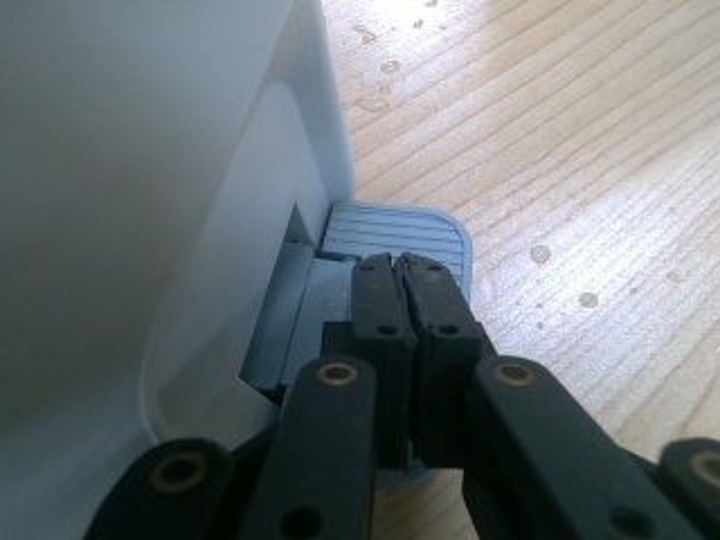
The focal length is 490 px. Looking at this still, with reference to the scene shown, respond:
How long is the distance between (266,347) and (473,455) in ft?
0.151

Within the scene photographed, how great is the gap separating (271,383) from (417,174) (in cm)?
8.0

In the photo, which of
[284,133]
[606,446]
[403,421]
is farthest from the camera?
[284,133]

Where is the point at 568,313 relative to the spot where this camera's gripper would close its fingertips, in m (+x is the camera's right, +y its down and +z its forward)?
(0.044, 0.009, 0.008)

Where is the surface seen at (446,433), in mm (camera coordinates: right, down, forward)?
(14, 26, 79)

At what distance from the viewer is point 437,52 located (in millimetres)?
172

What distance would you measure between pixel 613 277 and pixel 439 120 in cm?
7.1

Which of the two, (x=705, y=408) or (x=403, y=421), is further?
(x=705, y=408)

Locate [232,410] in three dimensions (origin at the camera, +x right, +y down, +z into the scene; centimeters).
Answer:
(-2.2, 2.5, 8.4)

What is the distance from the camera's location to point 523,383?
67 mm

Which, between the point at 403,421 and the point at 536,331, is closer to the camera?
the point at 403,421

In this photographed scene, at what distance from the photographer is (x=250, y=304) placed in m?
0.089

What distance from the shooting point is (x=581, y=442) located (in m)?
0.057

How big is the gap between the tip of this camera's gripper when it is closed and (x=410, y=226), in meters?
0.016

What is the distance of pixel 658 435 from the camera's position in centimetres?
10.4

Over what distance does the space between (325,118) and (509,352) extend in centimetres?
6.9

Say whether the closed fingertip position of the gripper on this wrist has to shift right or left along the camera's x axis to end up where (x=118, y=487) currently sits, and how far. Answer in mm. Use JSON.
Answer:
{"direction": "left", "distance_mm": 34}

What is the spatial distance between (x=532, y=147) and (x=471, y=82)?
0.034 metres

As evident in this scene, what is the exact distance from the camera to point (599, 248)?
0.127m

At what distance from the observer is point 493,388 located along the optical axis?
0.067m

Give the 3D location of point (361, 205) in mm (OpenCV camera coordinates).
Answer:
(0, -16, 126)

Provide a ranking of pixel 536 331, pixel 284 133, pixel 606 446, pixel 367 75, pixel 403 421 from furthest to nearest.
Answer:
pixel 367 75
pixel 536 331
pixel 284 133
pixel 403 421
pixel 606 446

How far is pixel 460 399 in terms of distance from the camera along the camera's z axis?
7.7 cm

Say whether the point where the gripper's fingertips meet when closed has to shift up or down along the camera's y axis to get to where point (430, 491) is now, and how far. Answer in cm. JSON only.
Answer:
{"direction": "down", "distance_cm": 4.5}

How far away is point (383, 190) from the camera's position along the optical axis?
146 millimetres

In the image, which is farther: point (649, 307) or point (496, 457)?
point (649, 307)

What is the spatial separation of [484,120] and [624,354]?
80 mm
